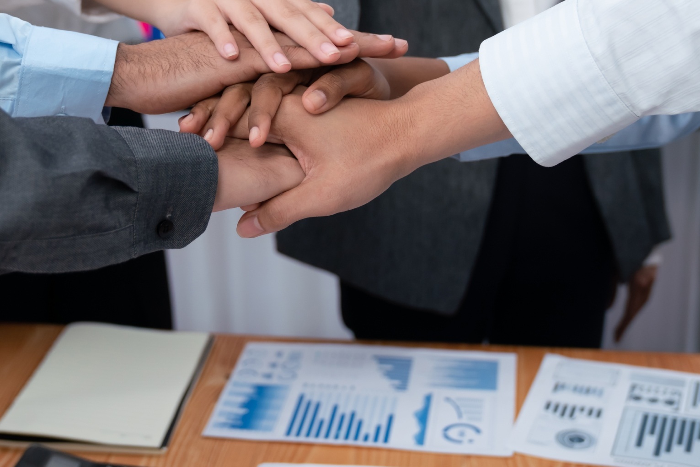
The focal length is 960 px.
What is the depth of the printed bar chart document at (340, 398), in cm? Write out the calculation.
Endpoints: (224, 386), (514, 406)
Physical size ≈ 35.1 cm
Size in the image = √((514 - 224)² + (406 - 386)²) = 291 px
Distance from the camera = focal length · physical size / size in the image = 960 · 35.1 / 291 = 115.8 cm
